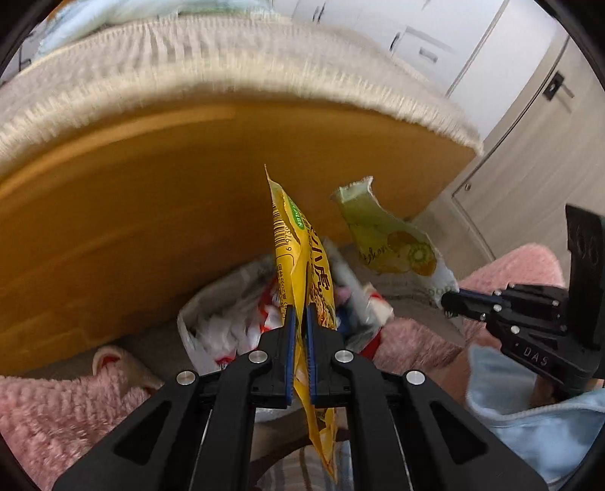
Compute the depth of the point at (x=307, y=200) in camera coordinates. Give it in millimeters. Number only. 310
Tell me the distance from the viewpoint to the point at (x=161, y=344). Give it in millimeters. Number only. 389
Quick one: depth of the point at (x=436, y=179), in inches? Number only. 21.8
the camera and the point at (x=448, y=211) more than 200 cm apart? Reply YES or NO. NO.
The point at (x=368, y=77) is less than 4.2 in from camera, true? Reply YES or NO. NO.
